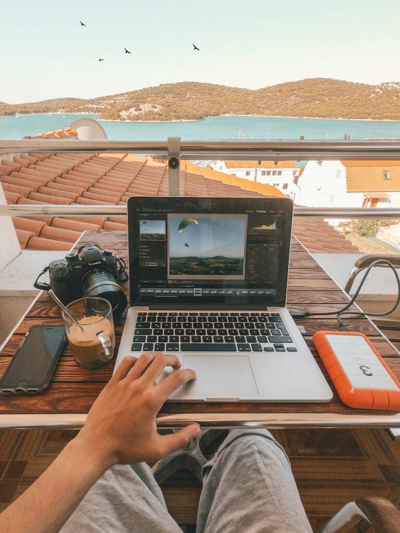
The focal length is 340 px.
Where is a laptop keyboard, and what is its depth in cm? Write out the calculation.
Pixel: (210, 332)
Edges: (135, 332), (289, 335)
Apparent size = sqrt((289 - 135)^2 + (335 - 332)^2) = 154 px
True size: about 24.5 cm
Depth = focal length * true size / apparent size = 340 * 24.5 / 154 = 54.1 cm
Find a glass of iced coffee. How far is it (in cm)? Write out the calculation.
Pixel: (90, 331)
Edges: (87, 297), (94, 368)
Apparent size = sqrt((94 - 87)^2 + (368 - 297)^2) = 71 px
True size: about 9.9 cm
Depth = focal length * true size / apparent size = 340 * 9.9 / 71 = 47.4 cm
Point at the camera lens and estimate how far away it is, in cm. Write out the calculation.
Pixel: (105, 290)
Edges: (88, 271), (123, 311)
Apparent size = sqrt((123 - 88)^2 + (311 - 271)^2) = 53 px
True size: about 8.5 cm
Depth = focal length * true size / apparent size = 340 * 8.5 / 53 = 54.5 cm
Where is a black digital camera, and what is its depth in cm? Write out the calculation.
Pixel: (88, 277)
Edges: (44, 269), (127, 280)
Apparent size = sqrt((127 - 44)^2 + (280 - 269)^2) = 84 px
True size: about 14.3 cm
Depth = focal length * true size / apparent size = 340 * 14.3 / 84 = 57.9 cm
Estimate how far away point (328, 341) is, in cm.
52.1
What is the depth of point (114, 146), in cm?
83.5
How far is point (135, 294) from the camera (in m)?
0.598
